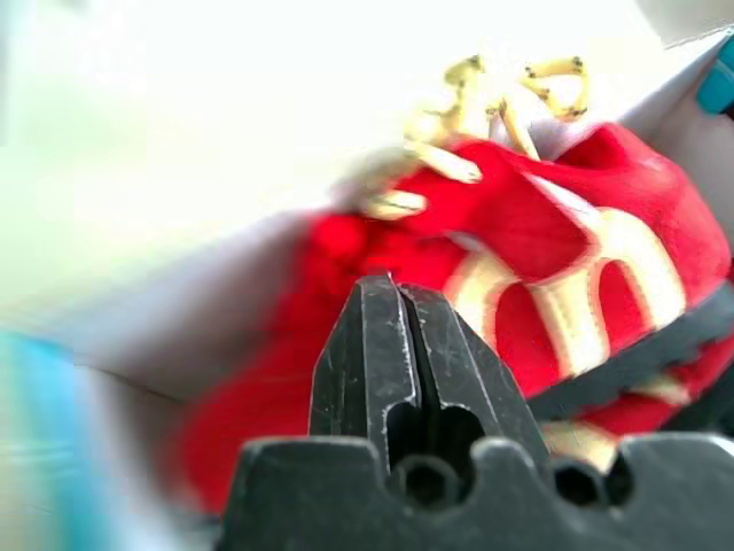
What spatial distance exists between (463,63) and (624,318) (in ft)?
0.275

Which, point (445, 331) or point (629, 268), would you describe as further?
point (629, 268)

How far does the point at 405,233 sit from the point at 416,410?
7.3 centimetres

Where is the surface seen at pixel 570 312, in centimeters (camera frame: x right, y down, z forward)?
(5.2, 1.0, 11.3)

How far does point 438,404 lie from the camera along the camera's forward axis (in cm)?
6.3

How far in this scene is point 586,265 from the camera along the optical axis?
0.115m

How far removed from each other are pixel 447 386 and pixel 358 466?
2.2 centimetres

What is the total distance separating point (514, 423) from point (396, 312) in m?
0.025

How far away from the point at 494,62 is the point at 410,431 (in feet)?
0.367

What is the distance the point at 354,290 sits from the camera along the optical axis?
8.3 cm

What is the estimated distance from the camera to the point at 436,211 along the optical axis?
0.125 metres

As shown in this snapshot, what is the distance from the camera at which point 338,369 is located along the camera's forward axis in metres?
0.069

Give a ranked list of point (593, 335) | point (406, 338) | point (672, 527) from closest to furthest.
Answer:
point (672, 527) < point (406, 338) < point (593, 335)

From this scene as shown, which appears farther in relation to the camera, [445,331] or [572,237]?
[572,237]

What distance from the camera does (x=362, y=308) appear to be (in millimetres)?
76

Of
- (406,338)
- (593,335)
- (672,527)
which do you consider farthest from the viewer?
(593,335)

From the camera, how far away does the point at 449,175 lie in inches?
4.84

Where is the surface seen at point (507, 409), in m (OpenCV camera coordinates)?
(0.020, 0.018, 0.062)

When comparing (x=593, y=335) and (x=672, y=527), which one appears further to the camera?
(x=593, y=335)

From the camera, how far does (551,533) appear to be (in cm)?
4.3

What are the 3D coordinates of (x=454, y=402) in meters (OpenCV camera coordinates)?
(0.013, 0.018, 0.062)

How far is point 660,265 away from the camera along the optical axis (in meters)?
0.121

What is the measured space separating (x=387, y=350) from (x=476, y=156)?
0.082 meters
